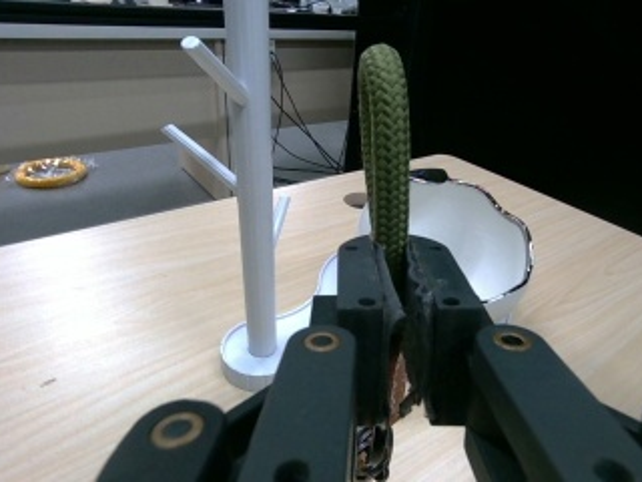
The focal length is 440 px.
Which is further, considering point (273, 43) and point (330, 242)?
point (273, 43)

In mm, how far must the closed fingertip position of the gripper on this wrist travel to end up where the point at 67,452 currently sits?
244

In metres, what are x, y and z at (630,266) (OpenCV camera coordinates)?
(0.342, 0.028, 0.452)

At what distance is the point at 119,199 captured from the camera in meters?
1.984

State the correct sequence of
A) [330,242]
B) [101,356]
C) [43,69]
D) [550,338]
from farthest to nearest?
1. [43,69]
2. [330,242]
3. [550,338]
4. [101,356]

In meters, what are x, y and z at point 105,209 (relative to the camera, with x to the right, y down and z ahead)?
(-0.898, -0.131, 1.894)

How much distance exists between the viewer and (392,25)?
4.502ft

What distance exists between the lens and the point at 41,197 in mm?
1955

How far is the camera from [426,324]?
0.080 metres

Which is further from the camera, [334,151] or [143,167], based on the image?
[143,167]

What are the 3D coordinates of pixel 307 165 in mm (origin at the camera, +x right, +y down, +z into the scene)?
(-57, -359, 2090)

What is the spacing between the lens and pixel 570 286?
0.416 metres

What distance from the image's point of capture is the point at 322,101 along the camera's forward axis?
77.77 inches

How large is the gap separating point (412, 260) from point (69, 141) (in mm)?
1689

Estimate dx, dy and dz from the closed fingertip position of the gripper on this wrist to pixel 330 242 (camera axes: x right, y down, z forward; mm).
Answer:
(-8, -7, 358)

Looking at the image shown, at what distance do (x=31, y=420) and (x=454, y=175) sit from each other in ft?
1.906

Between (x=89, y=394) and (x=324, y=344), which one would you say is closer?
(x=324, y=344)

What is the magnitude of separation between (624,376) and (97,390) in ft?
1.247

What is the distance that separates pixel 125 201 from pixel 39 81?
0.668 m

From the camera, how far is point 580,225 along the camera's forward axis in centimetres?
53.1

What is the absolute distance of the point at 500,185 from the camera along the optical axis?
0.631m

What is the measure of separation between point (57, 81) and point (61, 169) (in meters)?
0.832

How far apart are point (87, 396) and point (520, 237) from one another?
0.324 meters

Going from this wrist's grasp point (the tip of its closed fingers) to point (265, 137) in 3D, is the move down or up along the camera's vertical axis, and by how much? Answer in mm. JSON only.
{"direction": "up", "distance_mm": 61}

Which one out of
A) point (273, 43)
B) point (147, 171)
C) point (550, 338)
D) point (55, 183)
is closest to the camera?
point (550, 338)

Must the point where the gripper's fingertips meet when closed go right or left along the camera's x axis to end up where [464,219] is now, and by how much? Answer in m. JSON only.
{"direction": "right", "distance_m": 0.105}

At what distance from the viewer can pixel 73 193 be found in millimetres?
2009
